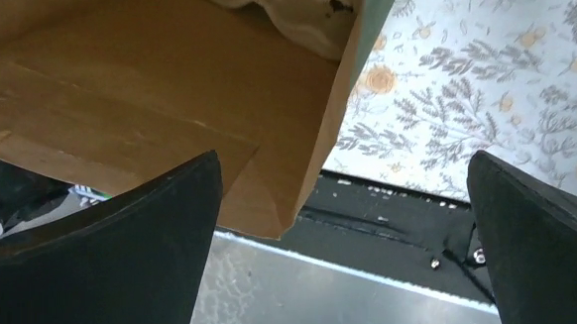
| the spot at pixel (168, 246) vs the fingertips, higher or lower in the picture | lower |
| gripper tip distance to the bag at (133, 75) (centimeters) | 17.1 |
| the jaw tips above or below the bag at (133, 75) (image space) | below |
